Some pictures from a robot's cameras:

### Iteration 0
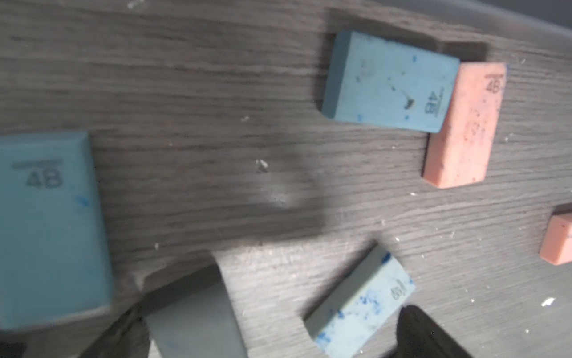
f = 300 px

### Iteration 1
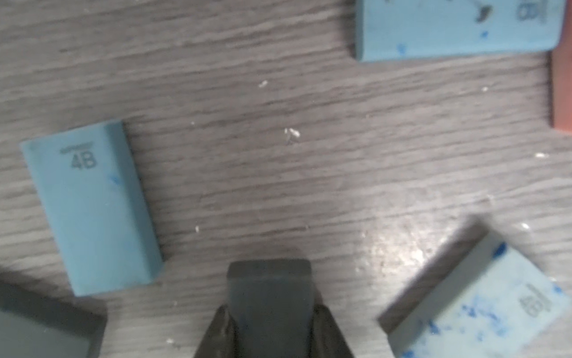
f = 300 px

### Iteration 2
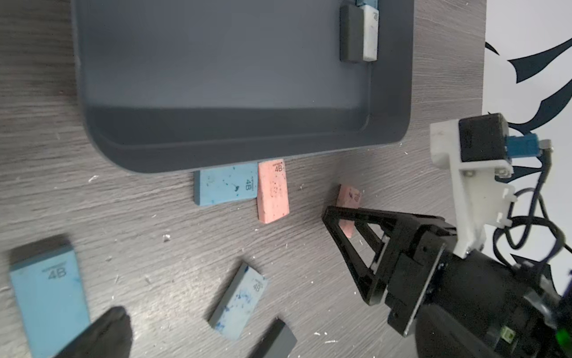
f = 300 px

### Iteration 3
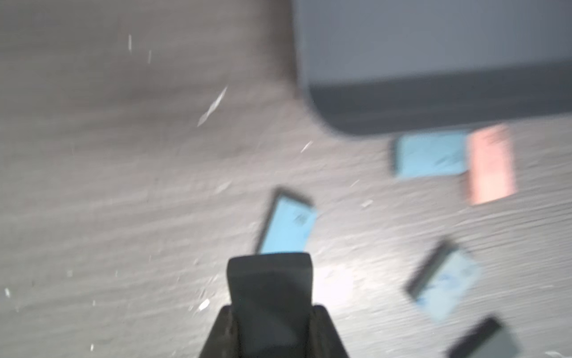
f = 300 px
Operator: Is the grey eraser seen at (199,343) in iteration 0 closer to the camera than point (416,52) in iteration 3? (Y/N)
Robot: Y.

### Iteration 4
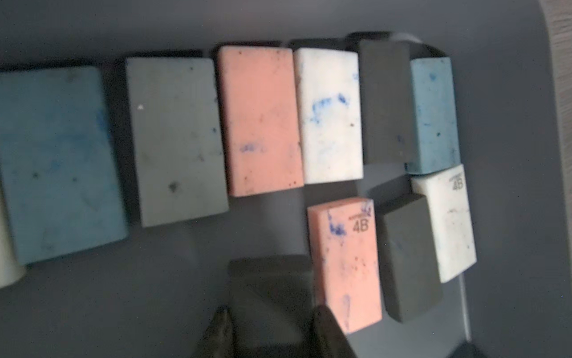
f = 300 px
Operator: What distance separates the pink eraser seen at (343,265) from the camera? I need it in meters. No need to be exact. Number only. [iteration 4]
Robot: 0.11
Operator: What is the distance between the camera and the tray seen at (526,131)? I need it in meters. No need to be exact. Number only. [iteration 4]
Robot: 0.12
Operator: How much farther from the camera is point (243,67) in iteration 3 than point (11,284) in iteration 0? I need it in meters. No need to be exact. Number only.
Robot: 0.10
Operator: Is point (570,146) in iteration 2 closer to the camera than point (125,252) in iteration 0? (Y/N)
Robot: N.
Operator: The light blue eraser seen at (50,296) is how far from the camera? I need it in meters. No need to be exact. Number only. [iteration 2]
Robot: 0.14
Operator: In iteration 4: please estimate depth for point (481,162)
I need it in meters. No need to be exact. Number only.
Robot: 0.14
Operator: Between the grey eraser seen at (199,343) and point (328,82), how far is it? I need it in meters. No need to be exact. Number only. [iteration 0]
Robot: 0.09
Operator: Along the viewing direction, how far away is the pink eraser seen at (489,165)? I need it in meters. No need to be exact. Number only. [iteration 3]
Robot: 0.20
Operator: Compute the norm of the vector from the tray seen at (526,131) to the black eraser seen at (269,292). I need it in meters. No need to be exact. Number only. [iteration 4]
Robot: 0.12
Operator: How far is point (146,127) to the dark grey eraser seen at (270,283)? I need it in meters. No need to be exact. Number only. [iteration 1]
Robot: 0.05
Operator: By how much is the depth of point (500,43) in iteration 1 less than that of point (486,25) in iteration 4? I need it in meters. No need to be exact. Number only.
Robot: 0.05
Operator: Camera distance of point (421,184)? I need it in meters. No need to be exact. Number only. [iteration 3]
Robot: 0.20
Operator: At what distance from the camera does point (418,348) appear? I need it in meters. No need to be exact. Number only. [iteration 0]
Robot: 0.09
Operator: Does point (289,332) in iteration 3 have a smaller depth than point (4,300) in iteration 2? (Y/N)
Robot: Y.
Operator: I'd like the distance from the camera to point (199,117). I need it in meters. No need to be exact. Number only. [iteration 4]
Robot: 0.09
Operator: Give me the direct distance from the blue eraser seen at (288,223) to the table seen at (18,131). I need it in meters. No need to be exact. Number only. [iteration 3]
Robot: 0.16
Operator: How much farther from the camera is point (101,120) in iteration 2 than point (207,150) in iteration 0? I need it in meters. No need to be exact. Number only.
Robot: 0.06
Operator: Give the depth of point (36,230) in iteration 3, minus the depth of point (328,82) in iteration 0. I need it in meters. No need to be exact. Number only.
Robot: 0.07
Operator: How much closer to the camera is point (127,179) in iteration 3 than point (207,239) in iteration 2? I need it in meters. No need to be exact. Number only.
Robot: 0.03
